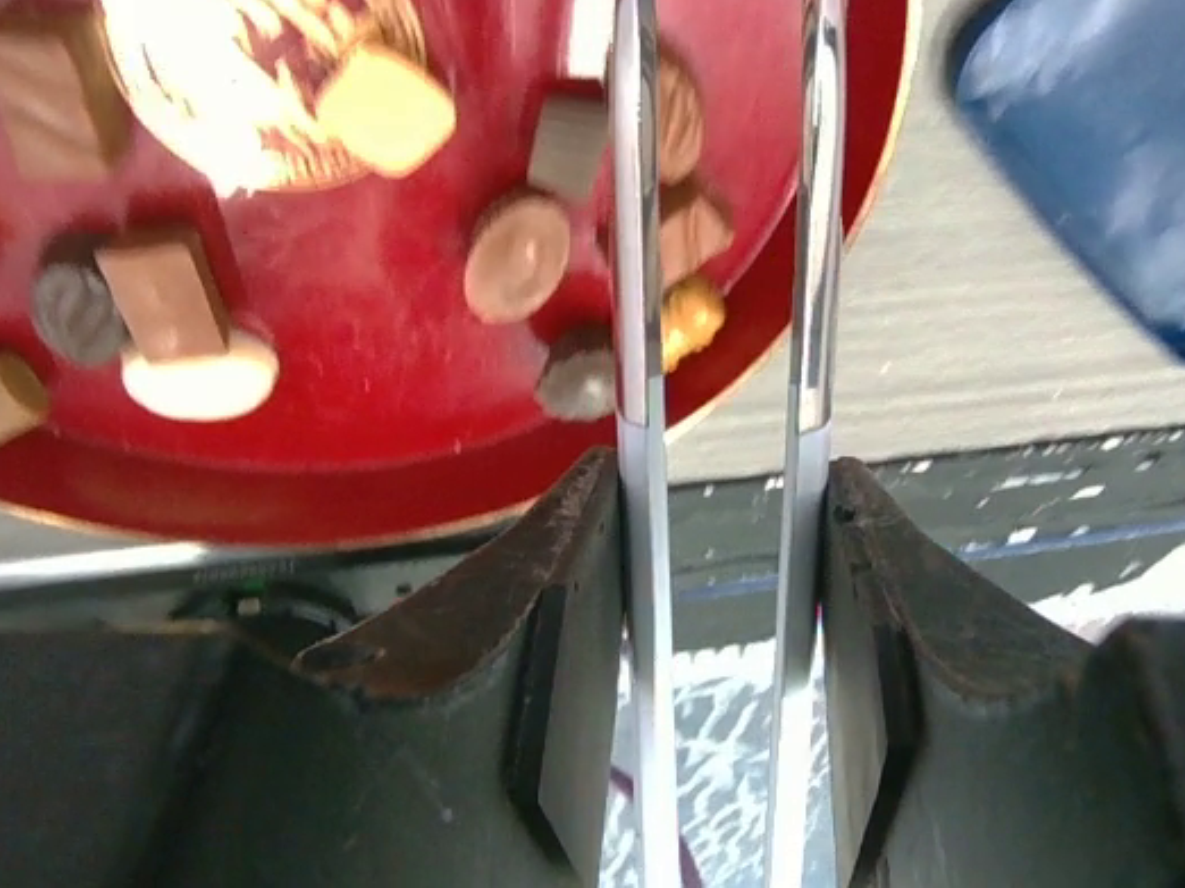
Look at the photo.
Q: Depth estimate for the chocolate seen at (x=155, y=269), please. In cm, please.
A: About 24.0 centimeters
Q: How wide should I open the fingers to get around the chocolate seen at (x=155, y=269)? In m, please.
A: About 0.024 meters
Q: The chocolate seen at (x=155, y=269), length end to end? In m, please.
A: About 0.035 meters
